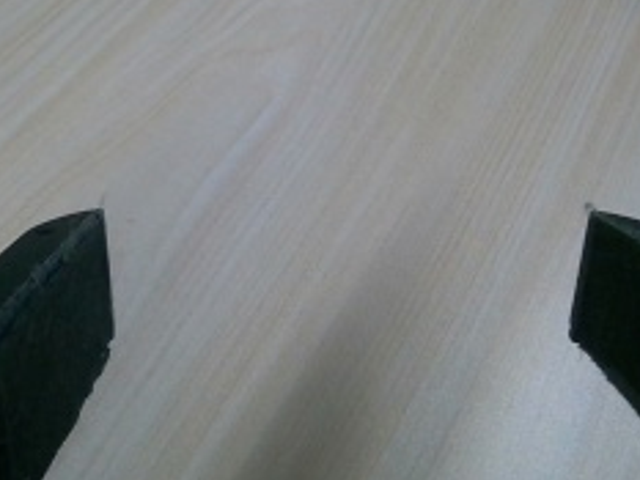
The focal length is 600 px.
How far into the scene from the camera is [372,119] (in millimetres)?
194

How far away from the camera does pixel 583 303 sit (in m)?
0.097

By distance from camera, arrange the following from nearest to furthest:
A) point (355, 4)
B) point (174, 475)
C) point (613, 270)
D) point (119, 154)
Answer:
point (613, 270), point (174, 475), point (119, 154), point (355, 4)

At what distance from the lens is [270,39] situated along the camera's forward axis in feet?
0.669

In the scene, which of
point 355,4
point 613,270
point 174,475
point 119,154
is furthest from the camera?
point 355,4

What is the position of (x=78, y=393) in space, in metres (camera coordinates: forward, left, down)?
(0.084, 0.034, 0.022)

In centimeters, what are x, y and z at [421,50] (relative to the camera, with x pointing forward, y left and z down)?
(20.7, -3.5, -6.7)

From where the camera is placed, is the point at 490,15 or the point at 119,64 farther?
the point at 490,15

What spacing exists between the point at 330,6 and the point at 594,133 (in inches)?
3.96

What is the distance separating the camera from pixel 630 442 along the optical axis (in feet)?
0.522

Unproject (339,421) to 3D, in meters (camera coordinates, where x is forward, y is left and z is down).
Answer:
(0.155, -0.005, 0.046)

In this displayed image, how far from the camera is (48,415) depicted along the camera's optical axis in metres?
0.075

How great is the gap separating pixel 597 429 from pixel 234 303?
100 mm

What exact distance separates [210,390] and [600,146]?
0.473 feet

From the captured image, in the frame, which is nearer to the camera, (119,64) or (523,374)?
(523,374)

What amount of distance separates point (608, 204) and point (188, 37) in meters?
0.148

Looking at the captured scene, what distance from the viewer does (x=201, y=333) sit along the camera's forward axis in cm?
16.1

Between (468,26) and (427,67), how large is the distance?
0.086ft

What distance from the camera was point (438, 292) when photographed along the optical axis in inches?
6.73

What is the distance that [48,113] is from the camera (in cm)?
18.4

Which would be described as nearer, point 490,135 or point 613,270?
point 613,270

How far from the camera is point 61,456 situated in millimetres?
146
